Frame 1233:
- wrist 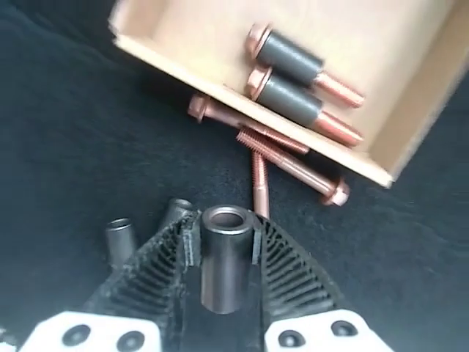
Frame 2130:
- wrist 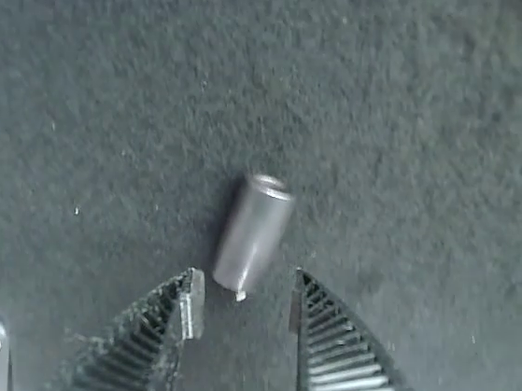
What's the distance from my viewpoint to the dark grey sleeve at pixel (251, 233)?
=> 137 millimeters
